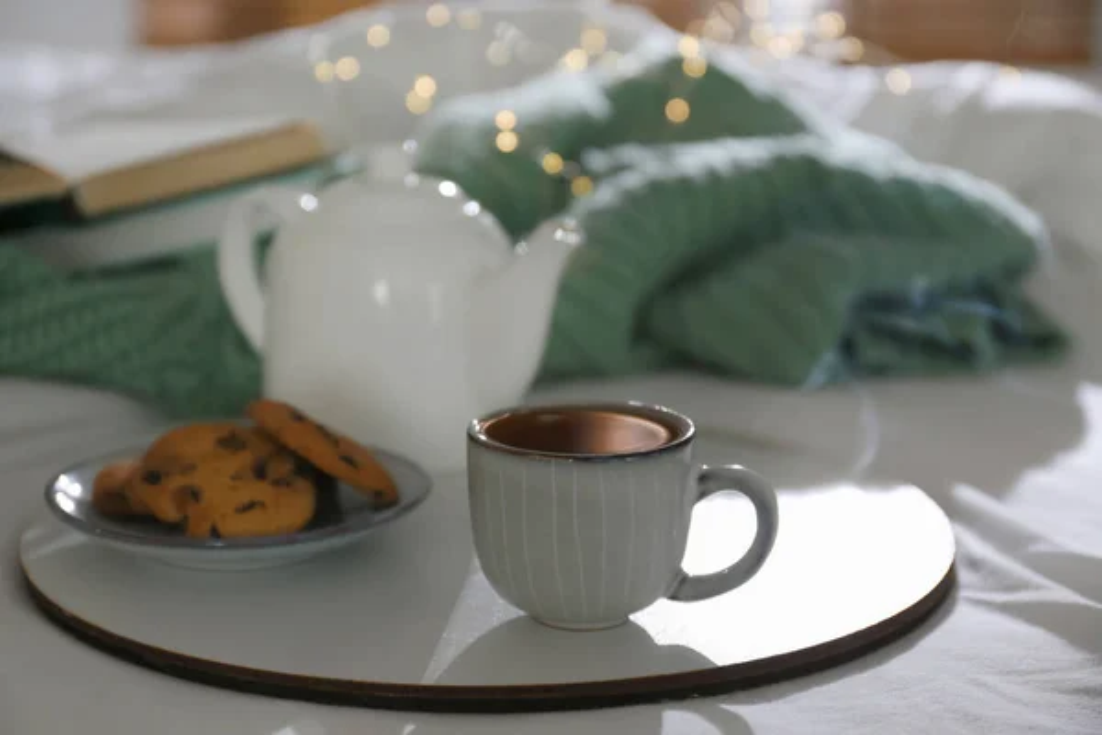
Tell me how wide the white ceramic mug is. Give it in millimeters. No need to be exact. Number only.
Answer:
120
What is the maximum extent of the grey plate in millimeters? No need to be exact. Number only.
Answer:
153
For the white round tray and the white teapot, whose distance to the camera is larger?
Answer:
white teapot
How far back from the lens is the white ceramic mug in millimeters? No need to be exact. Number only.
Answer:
763
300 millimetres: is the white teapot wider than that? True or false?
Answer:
False
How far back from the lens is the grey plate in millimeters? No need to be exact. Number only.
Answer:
815
